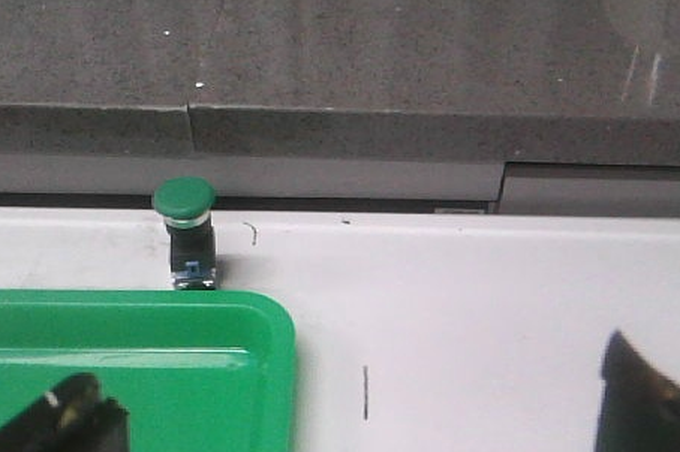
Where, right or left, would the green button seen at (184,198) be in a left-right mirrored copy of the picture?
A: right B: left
A
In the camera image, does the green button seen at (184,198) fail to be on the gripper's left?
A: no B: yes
A
